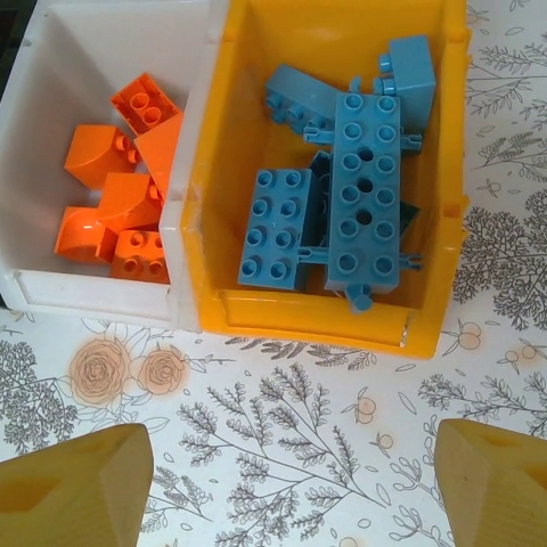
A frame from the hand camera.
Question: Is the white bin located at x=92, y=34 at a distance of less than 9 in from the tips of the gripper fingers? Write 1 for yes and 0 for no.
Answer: 0

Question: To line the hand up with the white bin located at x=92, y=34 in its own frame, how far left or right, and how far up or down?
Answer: left by 4.7 in and up by 3.5 in

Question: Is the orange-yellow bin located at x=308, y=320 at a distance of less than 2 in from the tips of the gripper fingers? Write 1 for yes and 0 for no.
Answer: 0

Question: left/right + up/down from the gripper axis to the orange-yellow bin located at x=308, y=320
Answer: right by 0.4 in and down by 1.7 in

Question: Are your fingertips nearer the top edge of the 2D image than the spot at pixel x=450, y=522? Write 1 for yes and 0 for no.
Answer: 1

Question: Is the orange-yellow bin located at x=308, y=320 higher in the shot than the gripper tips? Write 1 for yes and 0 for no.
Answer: 1

